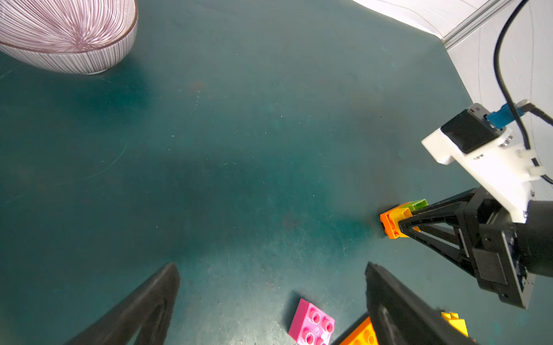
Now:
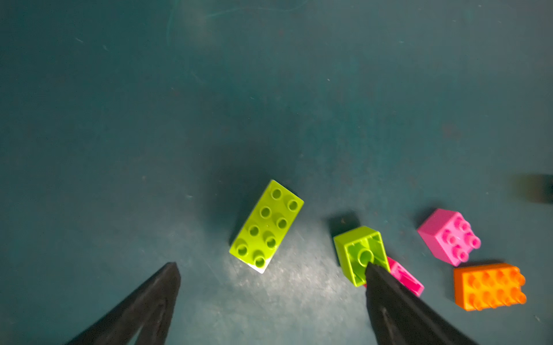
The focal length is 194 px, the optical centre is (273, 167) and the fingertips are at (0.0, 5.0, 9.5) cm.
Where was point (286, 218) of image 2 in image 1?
out of view
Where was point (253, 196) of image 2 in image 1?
out of view
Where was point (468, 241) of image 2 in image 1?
[324, 327]
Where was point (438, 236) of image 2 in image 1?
[299, 339]
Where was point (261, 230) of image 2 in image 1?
out of view
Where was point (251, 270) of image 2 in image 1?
out of view
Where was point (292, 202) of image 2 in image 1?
out of view
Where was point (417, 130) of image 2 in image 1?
[260, 235]
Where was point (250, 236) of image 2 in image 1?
out of view
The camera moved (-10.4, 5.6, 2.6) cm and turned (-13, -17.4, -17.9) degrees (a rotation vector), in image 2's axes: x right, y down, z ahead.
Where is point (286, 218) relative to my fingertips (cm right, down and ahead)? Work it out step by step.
In image 1: out of view, so can't triangulate
Estimated depth ≈ 15.4 cm
Right of the camera ≈ 1.0 cm
Down from the camera ≈ 3.8 cm
From the fingertips = (right, down, depth) − fingertips = (1.0, 3.8, 15.4) − (0.0, 5.0, 9.5) = (1.0, -1.2, 5.9) cm
Between the fingers? no
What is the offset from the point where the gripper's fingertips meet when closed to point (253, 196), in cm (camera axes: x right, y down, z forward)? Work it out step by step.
In image 1: out of view, so can't triangulate
Estimated depth ≈ 15.9 cm
Right of the camera ≈ -1.7 cm
Down from the camera ≈ 2.2 cm
From the fingertips = (right, down, depth) − fingertips = (-1.7, 2.2, 15.9) − (0.0, 5.0, 9.5) = (-1.7, -2.8, 6.4) cm
Between the fingers? no
